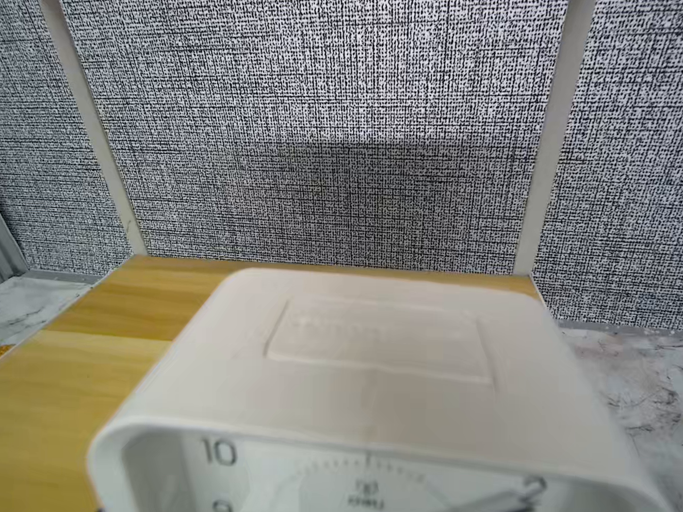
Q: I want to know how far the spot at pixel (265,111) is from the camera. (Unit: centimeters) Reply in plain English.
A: The distance between the lens and the spot at pixel (265,111) is 42.6 centimeters.
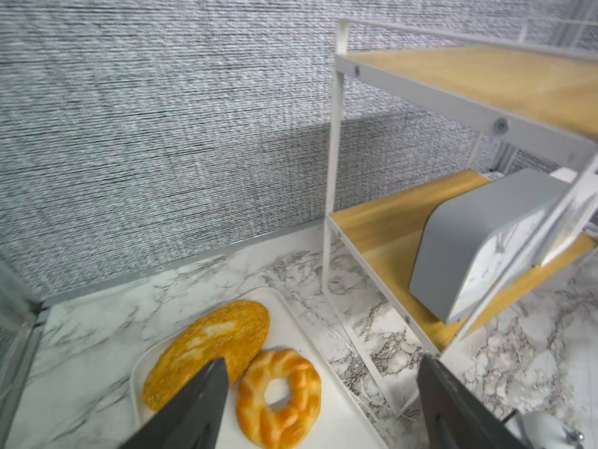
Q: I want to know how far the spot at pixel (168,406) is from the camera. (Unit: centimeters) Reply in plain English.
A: The distance between the lens and the spot at pixel (168,406) is 7.1 centimeters.
